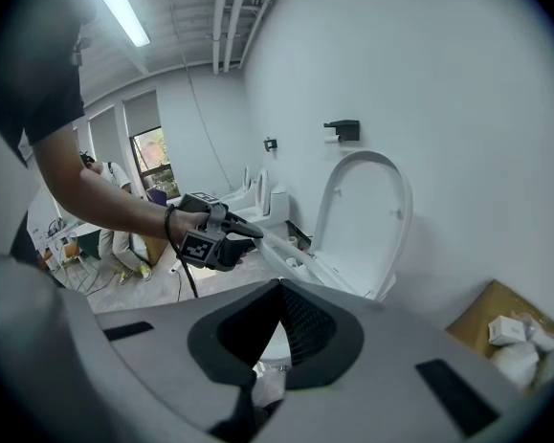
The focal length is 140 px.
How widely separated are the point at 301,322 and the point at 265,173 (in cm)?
136.1

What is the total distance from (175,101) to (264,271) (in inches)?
123.10

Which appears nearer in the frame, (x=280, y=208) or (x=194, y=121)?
(x=280, y=208)

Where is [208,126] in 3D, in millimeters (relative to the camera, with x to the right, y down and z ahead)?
(-1256, -1677, 2188)

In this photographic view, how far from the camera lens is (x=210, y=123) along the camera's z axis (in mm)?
2183

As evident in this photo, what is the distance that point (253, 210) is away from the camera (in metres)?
1.662

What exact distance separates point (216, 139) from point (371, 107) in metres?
2.591

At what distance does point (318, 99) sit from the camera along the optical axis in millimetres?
746

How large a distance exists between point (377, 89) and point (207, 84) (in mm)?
2940

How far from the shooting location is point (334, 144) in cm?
78.5

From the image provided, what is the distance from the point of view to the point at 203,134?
7.281 feet

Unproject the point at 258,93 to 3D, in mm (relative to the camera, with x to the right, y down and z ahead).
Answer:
(-271, -1764, 1593)

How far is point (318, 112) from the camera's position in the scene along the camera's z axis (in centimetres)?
79.7

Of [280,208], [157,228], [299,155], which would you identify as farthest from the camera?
[280,208]

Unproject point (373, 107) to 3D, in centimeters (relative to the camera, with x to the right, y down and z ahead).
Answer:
(42.9, -50.3, 46.3)

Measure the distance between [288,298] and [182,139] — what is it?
306.5cm

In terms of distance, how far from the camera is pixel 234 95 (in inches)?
81.83

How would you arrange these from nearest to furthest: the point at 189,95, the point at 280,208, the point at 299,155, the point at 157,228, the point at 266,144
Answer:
1. the point at 157,228
2. the point at 299,155
3. the point at 280,208
4. the point at 266,144
5. the point at 189,95

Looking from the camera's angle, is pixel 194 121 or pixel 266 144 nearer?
pixel 266 144

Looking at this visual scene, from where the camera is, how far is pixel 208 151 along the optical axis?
2.363 meters

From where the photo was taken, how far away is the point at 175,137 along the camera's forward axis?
2.086m

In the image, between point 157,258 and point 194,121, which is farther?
point 194,121

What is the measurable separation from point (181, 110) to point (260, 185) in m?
2.230
